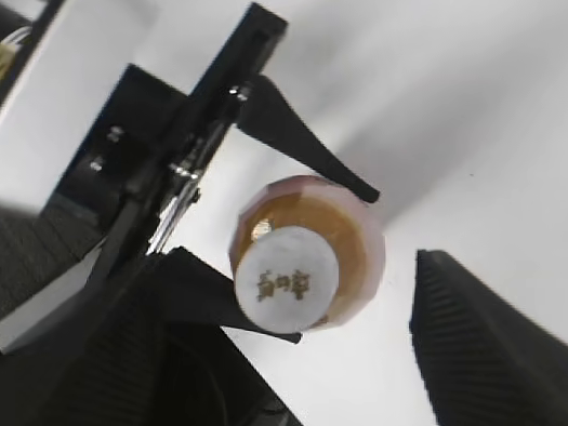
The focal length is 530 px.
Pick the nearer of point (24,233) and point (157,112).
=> point (157,112)
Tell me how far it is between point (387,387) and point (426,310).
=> about 0.289 m
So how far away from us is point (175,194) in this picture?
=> about 0.232 m
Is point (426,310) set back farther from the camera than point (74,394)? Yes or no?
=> yes
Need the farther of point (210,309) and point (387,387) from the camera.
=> point (387,387)
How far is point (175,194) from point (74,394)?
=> about 0.161 m
